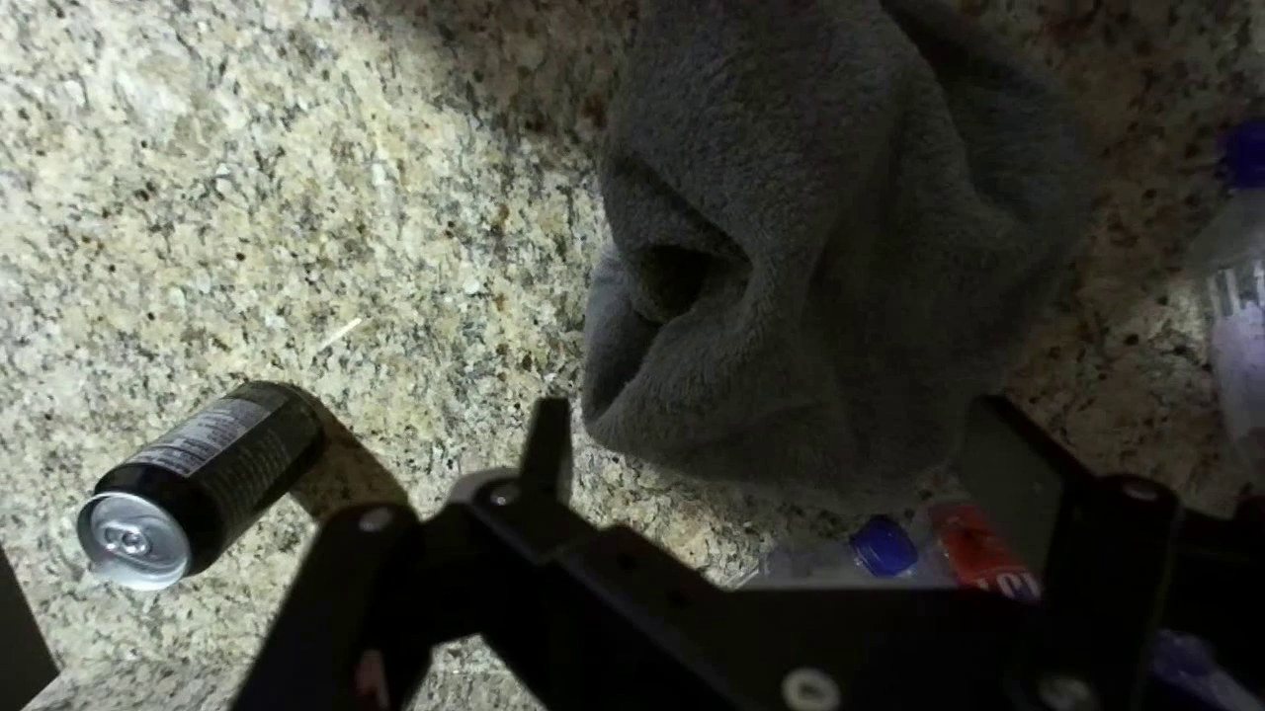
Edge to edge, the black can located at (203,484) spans 0.063 metres.
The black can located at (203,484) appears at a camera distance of 0.344 metres.
